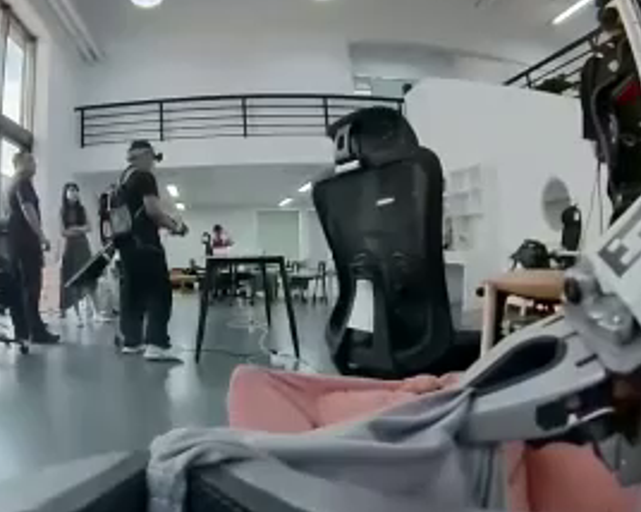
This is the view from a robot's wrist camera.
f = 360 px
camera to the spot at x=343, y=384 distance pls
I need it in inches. about 22.5 in
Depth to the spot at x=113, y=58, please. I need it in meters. about 5.342 m
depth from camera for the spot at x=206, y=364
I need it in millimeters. about 2391 mm
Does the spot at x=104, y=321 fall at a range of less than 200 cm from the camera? no
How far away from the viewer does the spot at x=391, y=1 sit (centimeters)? about 671.2 cm
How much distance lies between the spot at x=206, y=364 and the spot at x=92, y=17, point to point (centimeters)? about 666.4 cm
